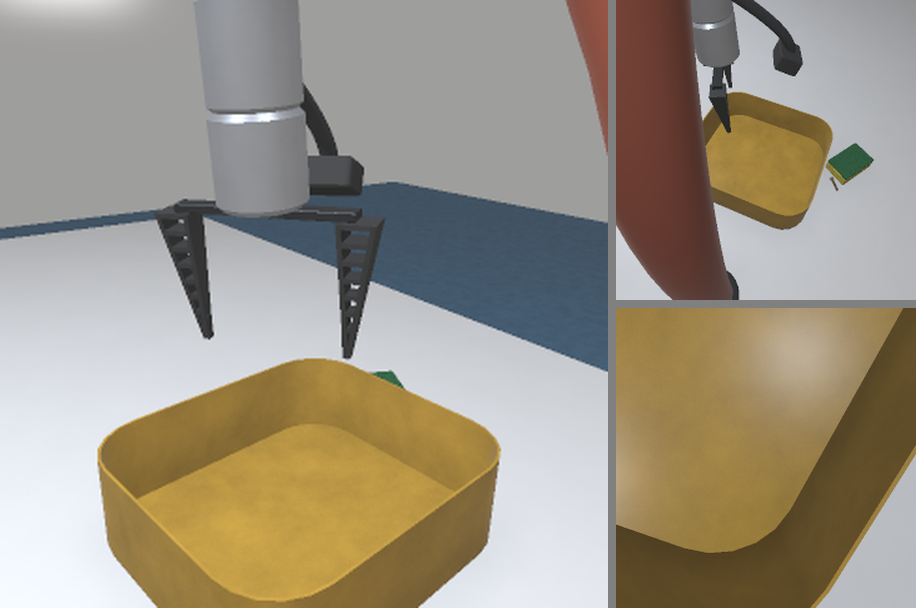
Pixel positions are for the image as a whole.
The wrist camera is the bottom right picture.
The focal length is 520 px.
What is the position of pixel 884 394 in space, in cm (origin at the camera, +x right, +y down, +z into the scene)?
(6.1, -3.3, 27.7)

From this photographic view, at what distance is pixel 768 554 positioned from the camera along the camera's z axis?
0.319m

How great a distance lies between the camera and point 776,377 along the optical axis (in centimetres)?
29.6

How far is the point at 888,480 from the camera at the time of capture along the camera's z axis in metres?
0.244

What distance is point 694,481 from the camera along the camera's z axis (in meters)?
0.313

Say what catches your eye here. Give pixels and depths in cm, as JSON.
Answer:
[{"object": "bin", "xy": [661, 423], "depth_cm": 29.5}]

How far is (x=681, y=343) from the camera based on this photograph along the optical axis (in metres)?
0.280

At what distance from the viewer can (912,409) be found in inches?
9.76

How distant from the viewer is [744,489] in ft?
1.053

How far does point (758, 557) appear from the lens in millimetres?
323
